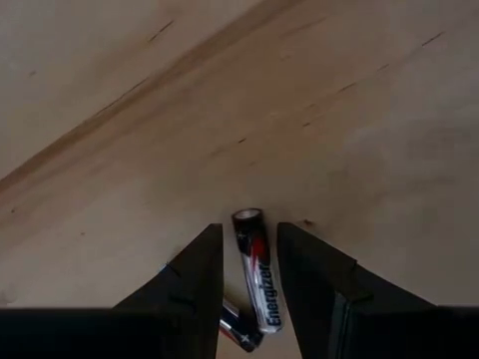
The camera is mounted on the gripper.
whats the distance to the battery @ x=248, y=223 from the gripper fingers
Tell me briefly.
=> Around 0.6 centimeters to the battery @ x=248, y=223.
